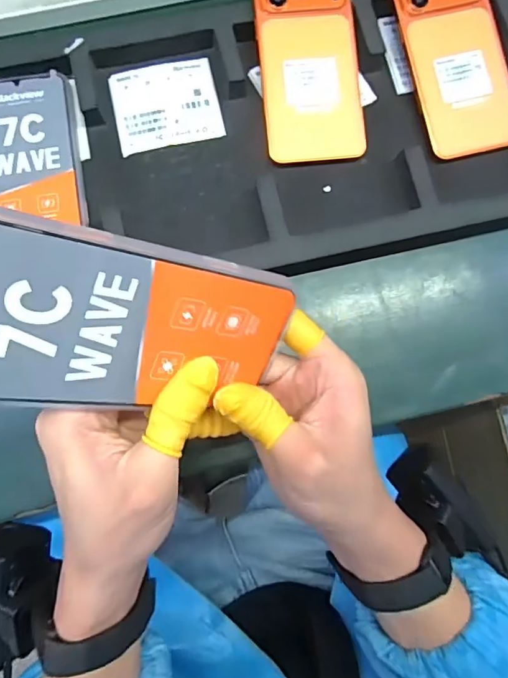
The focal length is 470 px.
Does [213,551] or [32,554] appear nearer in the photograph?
[32,554]

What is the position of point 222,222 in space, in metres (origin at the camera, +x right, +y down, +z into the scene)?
(-0.024, -0.090, 0.350)

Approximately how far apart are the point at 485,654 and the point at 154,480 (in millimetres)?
219

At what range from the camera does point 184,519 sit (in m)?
0.532

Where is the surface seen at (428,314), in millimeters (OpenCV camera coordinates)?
(135, -21, 370)

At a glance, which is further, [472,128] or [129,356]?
[472,128]

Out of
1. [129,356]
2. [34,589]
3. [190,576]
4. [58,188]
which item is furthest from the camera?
[190,576]

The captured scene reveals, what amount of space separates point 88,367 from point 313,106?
0.896 feet

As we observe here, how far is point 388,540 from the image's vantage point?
26.8 centimetres

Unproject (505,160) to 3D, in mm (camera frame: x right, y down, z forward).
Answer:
(198, -143, 366)

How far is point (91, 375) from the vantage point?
0.203 metres

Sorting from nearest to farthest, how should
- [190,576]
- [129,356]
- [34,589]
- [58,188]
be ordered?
[129,356], [34,589], [58,188], [190,576]

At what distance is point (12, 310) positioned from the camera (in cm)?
17.2

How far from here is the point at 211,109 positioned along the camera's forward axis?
14.37 inches

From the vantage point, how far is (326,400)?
25.3 centimetres

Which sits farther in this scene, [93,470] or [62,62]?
[62,62]

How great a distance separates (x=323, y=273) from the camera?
37.2cm

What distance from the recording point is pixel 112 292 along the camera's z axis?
0.188 m

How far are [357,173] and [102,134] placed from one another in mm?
204

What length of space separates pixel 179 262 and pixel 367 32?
11.76 inches

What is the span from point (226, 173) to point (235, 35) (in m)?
0.112

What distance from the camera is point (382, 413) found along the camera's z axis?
0.363 metres

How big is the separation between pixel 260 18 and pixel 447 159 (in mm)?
183
